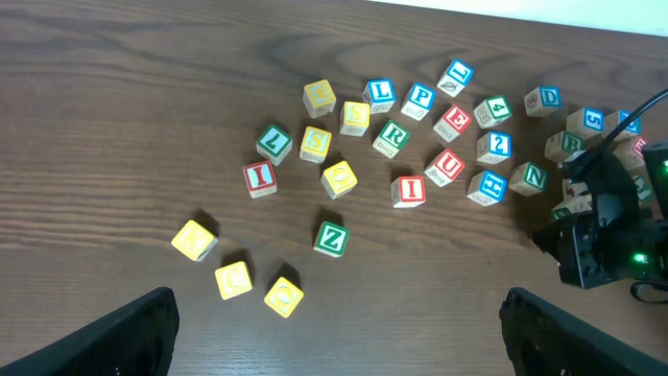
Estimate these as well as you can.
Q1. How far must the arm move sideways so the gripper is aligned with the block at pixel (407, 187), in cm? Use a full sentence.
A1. In the left-right direction, the block at pixel (407, 187) is displaced from the claw by 8.1 centimetres right.

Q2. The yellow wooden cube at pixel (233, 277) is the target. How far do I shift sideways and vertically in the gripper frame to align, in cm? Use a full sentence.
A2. To center the yellow wooden cube at pixel (233, 277) on the tool axis, the gripper moves 10.2 centimetres left and 15.5 centimetres down.

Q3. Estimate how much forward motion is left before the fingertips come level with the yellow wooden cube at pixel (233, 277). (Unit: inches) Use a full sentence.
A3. The gripper's remaining advance to be level with the yellow wooden cube at pixel (233, 277) is 7.5 inches.

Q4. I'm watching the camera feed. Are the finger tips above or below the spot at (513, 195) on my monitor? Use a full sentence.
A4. The finger tips appear below the spot at (513, 195) in the photo.

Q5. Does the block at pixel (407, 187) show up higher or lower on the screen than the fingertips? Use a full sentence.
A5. In the shot, the block at pixel (407, 187) appears higher than the fingertips.

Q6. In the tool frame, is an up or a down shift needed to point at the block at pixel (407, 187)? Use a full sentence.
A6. For pointing at the block at pixel (407, 187), the required vertical shift in the end effector's frame is down.

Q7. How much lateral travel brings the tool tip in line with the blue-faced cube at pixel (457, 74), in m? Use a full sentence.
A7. The horizontal offset in the image from the tool tip to the blue-faced cube at pixel (457, 74) is 0.157 metres right.

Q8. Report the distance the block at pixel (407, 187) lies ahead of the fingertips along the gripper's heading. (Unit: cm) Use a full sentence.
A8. For the fingertips to be even with the block at pixel (407, 187), the arm must advance 27.9 centimetres.

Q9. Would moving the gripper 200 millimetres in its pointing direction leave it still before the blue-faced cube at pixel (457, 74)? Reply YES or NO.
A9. YES

